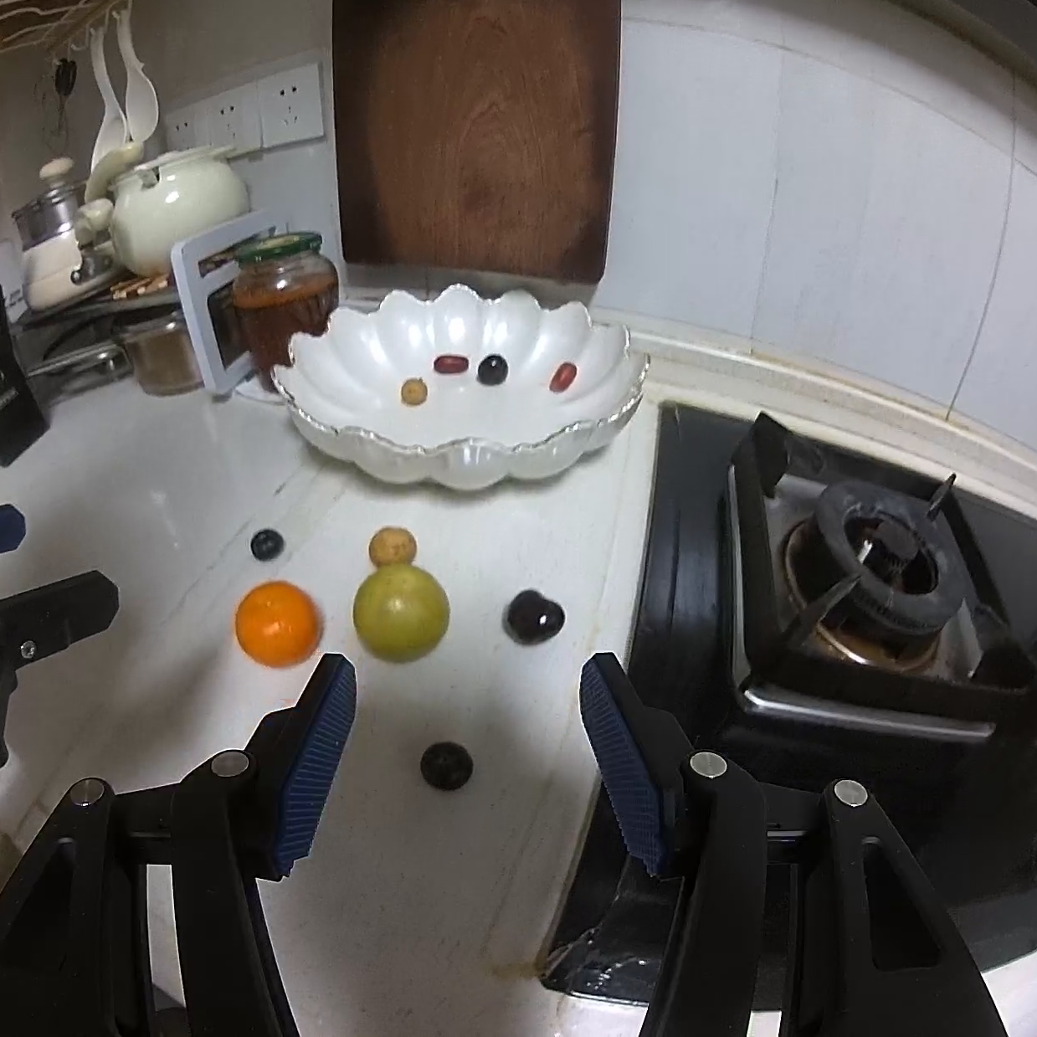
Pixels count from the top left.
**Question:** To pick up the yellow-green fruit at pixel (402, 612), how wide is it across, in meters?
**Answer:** Approx. 0.045 m.

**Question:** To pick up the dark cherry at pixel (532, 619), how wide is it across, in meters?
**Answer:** Approx. 0.027 m.

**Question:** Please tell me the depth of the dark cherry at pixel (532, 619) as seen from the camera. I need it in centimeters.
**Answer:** Approx. 25.0 cm.

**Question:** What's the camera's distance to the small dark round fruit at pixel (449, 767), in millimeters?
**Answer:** Approx. 201 mm.

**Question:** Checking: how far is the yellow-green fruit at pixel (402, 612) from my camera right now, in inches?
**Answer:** Approx. 9.2 in.

